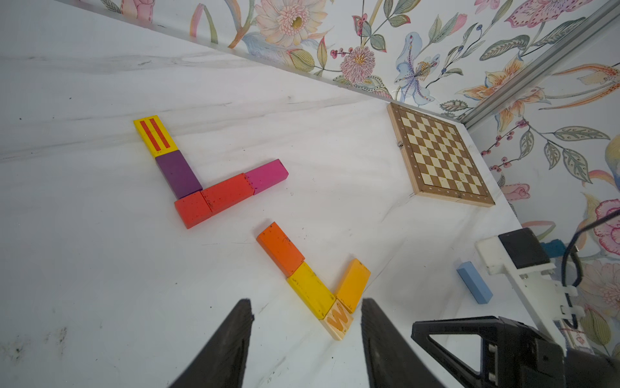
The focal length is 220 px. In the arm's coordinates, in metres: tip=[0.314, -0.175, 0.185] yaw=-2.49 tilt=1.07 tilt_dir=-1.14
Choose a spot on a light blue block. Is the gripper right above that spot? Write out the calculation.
Light blue block: at (475, 282)
Where the gripper would land: (245, 325)
Gap right in the image ≈ 0.375 m
Gap up in the image ≈ 0.063 m
Image right, in the arm's axes = (cos(yaw), sin(yaw)) = (cos(-2.49), sin(-2.49)) = (-0.795, -0.606)
Image up, in the arm's axes = (-sin(yaw), cos(yaw)) = (0.606, -0.795)
Move = gap right × image right + gap up × image up = 0.375 × (-0.795, -0.606) + 0.063 × (0.606, -0.795) = (-0.260, -0.277) m
Target = tip + move = (0.314, -0.175) + (-0.260, -0.277) = (0.054, -0.452) m
Distance to move = √((-0.260)² + (-0.277)²) = 0.380 m
Lined up (within 0.02 m)? 0.380 ≥ 0.02, so no
